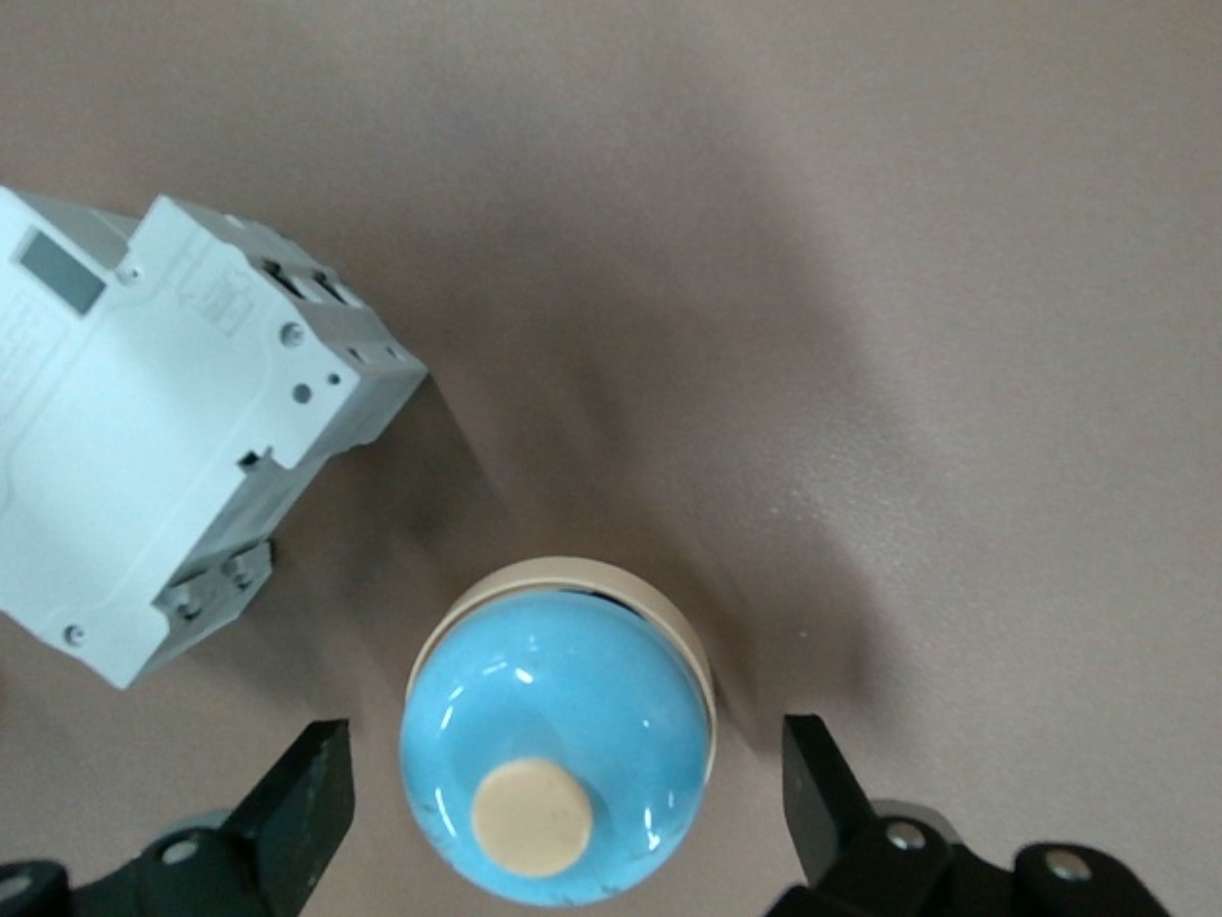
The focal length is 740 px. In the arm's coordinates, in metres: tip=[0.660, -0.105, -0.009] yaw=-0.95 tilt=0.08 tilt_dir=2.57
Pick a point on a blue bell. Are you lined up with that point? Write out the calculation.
Blue bell: pixel (556, 747)
Where the gripper would land: (566, 730)
Gap right in the picture ≈ 0.004 m
Gap up in the picture ≈ 0.019 m (measured parallel to the ground, though from here the point appears below the landing spot)
Picture right, in the arm's axes = (cos(yaw), sin(yaw)) = (cos(-0.95), sin(-0.95)) = (0.582, -0.813)
Picture up, in the arm's axes = (-sin(yaw), cos(yaw)) = (0.813, 0.582)
Move = gap right × picture right + gap up × picture up = 0.004 × (0.582, -0.813) + 0.019 × (0.813, 0.582) = (0.018, 0.008) m
New position = tip + move = (0.660, -0.105) + (0.018, 0.008) = (0.678, -0.097) m
Distance to move = √(0.018² + 0.008²) = 0.01970 m
Lined up (within 0.02 m)? 0.01970 < 0.02, so yes
